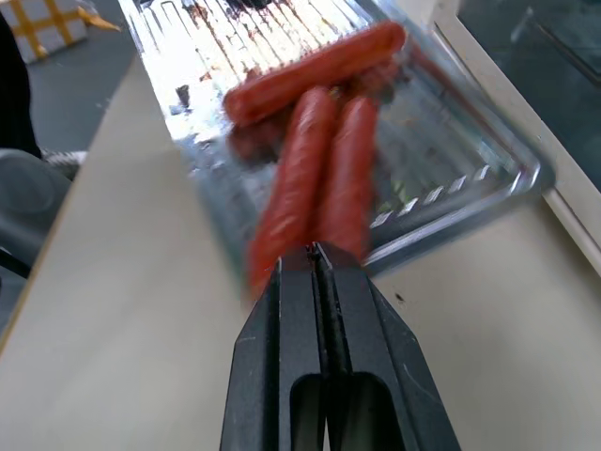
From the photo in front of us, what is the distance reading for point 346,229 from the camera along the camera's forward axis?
12.2 cm

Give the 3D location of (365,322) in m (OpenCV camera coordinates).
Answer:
(0.012, 0.017, 0.064)

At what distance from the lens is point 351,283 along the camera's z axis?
7.2 cm

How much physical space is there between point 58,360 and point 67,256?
0.053 metres

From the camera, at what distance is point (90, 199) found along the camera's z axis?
0.665 ft

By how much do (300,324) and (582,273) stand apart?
19.2 cm

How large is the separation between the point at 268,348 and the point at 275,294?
13mm

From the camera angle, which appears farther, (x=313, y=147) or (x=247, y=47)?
(x=247, y=47)

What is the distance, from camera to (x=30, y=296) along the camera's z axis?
16.9 centimetres

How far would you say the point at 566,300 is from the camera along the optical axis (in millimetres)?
181

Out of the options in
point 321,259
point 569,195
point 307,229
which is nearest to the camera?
point 321,259

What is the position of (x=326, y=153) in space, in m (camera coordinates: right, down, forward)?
(0.012, -0.028, 0.147)

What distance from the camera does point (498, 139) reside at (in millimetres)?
179

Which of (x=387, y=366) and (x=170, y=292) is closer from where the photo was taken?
(x=387, y=366)

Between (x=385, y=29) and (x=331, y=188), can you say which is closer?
(x=331, y=188)

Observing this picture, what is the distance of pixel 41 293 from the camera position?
171mm

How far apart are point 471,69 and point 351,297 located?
22.6 cm

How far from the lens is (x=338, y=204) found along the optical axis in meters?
0.128

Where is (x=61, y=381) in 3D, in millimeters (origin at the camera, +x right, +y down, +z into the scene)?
(-95, 63, 149)

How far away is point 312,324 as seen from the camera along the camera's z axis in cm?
6.3

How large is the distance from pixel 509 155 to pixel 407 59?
81 mm

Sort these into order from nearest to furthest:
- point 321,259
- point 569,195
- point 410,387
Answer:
point 410,387 < point 321,259 < point 569,195
